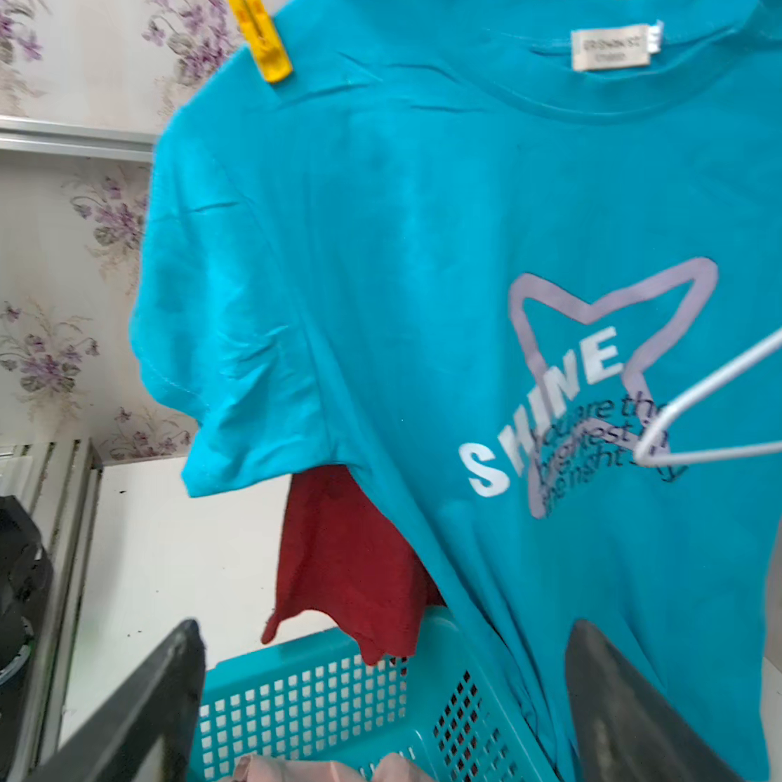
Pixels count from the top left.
> Which half of the photo should I crop off to keep the yellow clothespin at <241, 1>, right or left?
right
> Of the left or right border of the picture, which does the yellow clothespin at <241, 1> sit away from?
right
